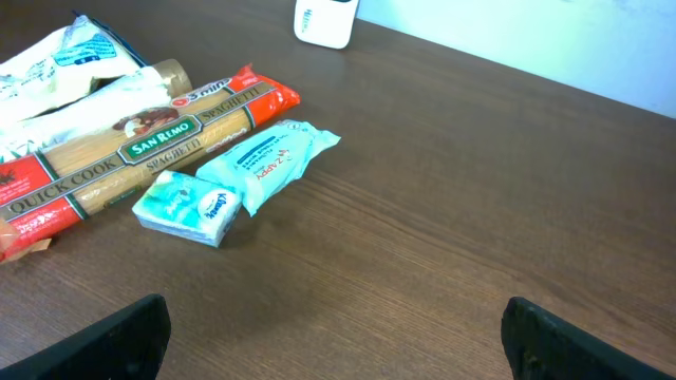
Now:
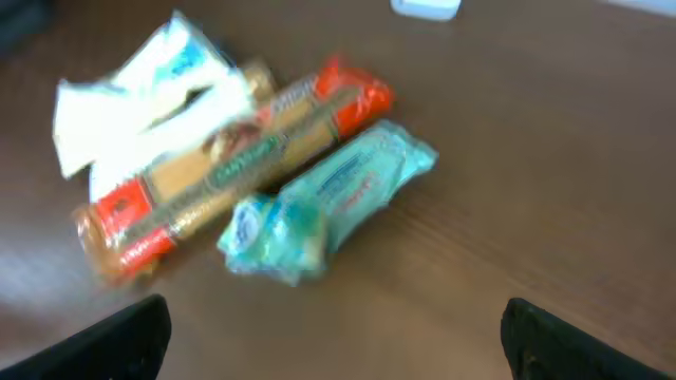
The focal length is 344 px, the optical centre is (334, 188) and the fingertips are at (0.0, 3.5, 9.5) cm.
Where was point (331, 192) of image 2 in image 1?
[247, 166]
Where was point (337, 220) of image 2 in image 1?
[254, 187]
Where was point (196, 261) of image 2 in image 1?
[105, 233]
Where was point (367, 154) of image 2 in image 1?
[279, 137]
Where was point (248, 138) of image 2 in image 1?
[166, 117]
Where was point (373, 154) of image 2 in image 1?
[284, 137]
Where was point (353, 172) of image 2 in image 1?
[267, 151]
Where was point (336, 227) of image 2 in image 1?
[254, 193]
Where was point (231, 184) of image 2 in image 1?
[149, 156]
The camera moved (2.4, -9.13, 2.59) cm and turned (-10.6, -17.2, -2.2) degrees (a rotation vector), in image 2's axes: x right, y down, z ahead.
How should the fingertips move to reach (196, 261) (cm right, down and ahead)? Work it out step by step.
Match in image 1: (105, 233)
Lens distortion: small
With the camera's turn undone = (105, 233) rotated by (10.6, 17.2, 2.2) degrees = (233, 161)
Disparity in y = 161 - 261 = -100 px
Pixels from centre = 161 - 188 = -27 px
Depth = (focal length * move down - pixels from centre * move ahead) / disparity = (344 * (-9.13) - (-27) * 2.59) / (-100) = (-3140.72 - (-69.93)) / (-100) = -3070.79 / (-100) = 30.7 cm
Right of the camera = (x - centre x) * depth / focal length = (196 - 334) * 30.7 / 344 = -12.3 cm
Down from the camera = (y - centre y) * depth / focal length = (261 - 188) * 30.7 / 344 = 6.5 cm
Offset = (right, down, depth) - fingertips = (-12.3, 6.5, 30.7) - (0.0, 3.5, 9.5) = (-12.3, 3.0, 21.2) cm
Between the fingers? no
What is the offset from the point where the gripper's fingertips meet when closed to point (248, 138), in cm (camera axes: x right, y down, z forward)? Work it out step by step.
Match in image 1: (166, 117)
Lens distortion: small
With the camera's turn undone = (166, 117) rotated by (10.6, 17.2, 2.2) degrees = (279, 53)
Disparity in y = 53 - 138 = -85 px
Pixels from centre = 53 - 188 = -135 px
Depth = (focal length * move down - pixels from centre * move ahead) / disparity = (344 * (-9.13) - (-135) * 2.59) / (-85) = (-3140.72 - (-349.65)) / (-85) = -2791.07 / (-85) = 32.8 cm
Right of the camera = (x - centre x) * depth / focal length = (248 - 334) * 32.8 / 344 = -8.2 cm
Down from the camera = (y - centre y) * depth / focal length = (138 - 188) * 32.8 / 344 = -4.8 cm
Offset = (right, down, depth) - fingertips = (-8.2, -4.8, 32.8) - (0.0, 3.5, 9.5) = (-8.2, -8.3, 23.3) cm
Between the fingers? no
